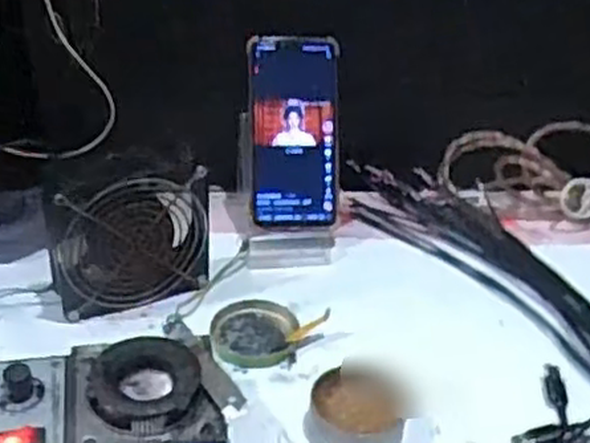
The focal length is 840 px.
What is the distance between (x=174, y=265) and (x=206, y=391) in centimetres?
15.0

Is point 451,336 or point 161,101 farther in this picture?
point 161,101

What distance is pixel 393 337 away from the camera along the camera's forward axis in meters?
0.641

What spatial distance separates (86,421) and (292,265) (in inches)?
9.82

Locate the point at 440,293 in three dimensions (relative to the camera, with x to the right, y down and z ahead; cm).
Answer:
(11.8, 5.8, 68.7)

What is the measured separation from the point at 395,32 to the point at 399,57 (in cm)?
2.5

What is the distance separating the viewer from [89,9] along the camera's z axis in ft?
2.258

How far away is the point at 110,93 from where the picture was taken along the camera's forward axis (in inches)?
28.33

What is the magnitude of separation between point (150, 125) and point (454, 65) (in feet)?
0.998

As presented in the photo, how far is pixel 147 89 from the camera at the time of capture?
2.442ft

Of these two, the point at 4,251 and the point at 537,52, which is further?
the point at 537,52

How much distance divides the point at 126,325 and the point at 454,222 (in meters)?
0.310

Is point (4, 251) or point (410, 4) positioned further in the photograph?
point (410, 4)

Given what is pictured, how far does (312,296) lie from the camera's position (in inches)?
26.35

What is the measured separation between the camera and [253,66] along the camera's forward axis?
2.334 ft

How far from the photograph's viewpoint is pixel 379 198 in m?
0.781

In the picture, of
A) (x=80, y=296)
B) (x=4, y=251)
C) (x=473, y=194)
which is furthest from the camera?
(x=473, y=194)

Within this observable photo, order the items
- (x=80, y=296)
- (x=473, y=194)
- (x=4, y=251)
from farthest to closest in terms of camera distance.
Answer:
(x=473, y=194) > (x=4, y=251) > (x=80, y=296)

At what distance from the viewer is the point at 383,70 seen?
838mm

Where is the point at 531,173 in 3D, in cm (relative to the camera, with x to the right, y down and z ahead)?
(21.6, -4.4, 78.3)

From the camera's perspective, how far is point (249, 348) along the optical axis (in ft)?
2.053

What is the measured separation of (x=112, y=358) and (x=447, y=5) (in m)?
0.493

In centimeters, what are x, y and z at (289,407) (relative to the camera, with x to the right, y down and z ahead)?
(-0.4, 12.8, 58.1)
